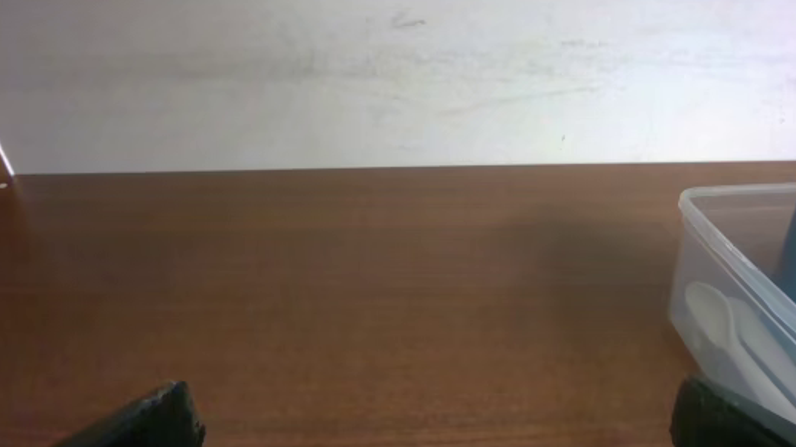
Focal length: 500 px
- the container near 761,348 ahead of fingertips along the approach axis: 13.7cm
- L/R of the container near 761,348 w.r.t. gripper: Right
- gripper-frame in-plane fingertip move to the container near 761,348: Right: 17.1cm / down: 10.0cm
